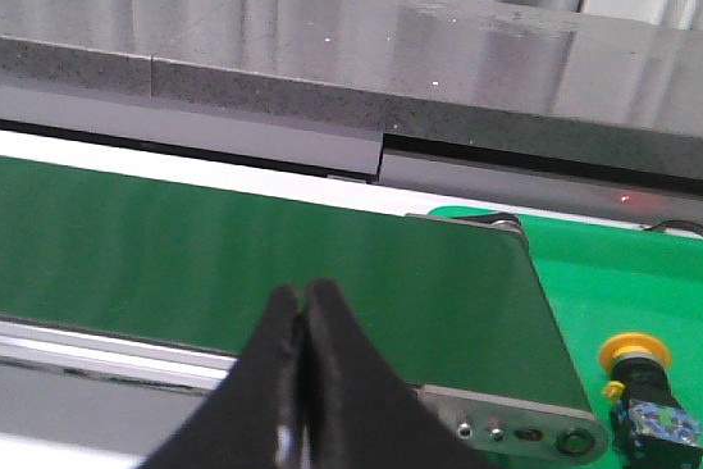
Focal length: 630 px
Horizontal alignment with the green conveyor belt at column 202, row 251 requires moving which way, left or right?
Relative to my fingers, the green conveyor belt at column 202, row 251 is on my left.
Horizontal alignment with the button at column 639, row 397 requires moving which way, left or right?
Relative to my fingers, the button at column 639, row 397 is on my right.
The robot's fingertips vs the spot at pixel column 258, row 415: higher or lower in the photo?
In the photo, the robot's fingertips appear higher than the spot at pixel column 258, row 415.
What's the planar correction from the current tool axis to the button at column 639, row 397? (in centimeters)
In the gripper's frame, pointing the fingers straight at the button at column 639, row 397 calls for a shift of 18.0 cm to the right and 17.2 cm down.
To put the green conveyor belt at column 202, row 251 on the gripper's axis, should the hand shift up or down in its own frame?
For pointing at the green conveyor belt at column 202, row 251, the required vertical shift in the end effector's frame is down.
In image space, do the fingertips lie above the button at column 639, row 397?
Yes.
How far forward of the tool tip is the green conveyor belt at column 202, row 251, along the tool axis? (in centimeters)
The forward offset of the green conveyor belt at column 202, row 251 from the gripper's fingertips along the gripper's pointing direction is 21.4 cm.
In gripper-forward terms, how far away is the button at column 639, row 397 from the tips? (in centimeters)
The axial distance from the jaws to the button at column 639, row 397 is 18.2 cm.
